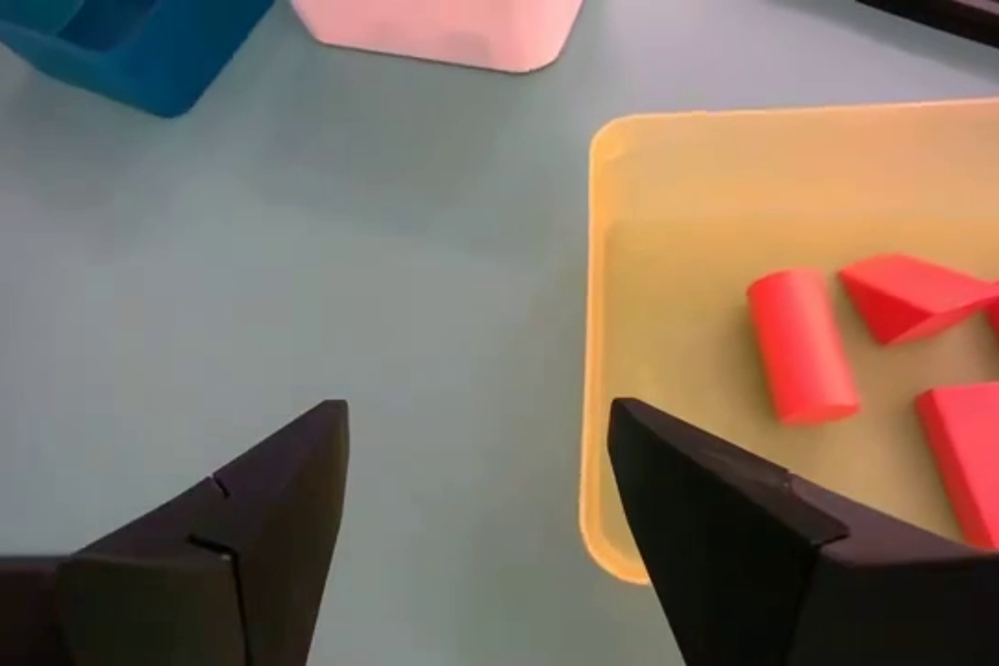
In the real world, the longest dimension of the cylinder is about 2.5 inches.
Depth-wise, of the blue bin at pixel x=141, y=52 and the yellow bin at pixel x=746, y=193, the nearer is the yellow bin.
The image puts the cylinder at a depth of 9.7 inches.
